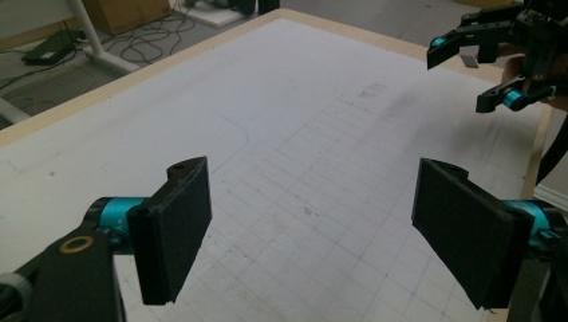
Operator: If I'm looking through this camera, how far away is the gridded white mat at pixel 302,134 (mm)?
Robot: approx. 365 mm
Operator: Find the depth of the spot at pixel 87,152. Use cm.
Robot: approx. 34.1 cm
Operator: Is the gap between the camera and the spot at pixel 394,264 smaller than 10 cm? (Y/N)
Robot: N
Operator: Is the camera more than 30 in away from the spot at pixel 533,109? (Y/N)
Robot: N
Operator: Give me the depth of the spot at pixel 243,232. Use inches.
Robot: approx. 10.6 in
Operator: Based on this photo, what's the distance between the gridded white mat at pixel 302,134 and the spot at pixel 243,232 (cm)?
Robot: approx. 15.0 cm
